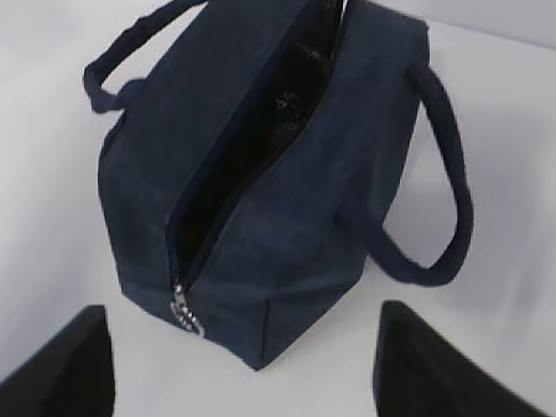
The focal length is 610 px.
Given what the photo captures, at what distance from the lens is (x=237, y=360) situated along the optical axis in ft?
1.528

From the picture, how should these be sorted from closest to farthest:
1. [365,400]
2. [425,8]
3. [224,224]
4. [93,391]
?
[93,391]
[224,224]
[365,400]
[425,8]

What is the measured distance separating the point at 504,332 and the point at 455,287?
0.048 meters

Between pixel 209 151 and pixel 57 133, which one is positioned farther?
pixel 57 133

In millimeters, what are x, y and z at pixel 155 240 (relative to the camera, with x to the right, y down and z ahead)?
(-69, 18, 337)

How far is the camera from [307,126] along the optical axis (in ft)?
1.145

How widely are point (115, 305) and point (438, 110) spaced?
0.966 feet

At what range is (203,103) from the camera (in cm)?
34.4

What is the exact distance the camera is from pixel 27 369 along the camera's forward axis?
3.56 inches

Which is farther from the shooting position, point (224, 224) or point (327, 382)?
point (327, 382)

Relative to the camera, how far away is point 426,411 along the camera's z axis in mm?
93

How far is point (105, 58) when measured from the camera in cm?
42.6

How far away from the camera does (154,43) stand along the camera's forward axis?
2.187 feet

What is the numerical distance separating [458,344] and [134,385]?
0.812 feet

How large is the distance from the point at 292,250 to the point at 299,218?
1.8cm

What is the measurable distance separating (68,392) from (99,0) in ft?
2.269

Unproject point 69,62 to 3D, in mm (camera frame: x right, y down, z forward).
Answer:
(-225, -158, 651)

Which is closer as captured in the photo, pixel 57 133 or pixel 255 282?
pixel 255 282

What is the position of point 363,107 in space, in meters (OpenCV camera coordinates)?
(0.050, -0.060, 0.361)

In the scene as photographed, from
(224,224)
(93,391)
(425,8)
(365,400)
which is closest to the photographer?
(93,391)

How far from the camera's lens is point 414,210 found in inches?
20.76

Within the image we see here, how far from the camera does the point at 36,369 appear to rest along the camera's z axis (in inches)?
3.55

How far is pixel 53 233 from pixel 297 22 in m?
0.301
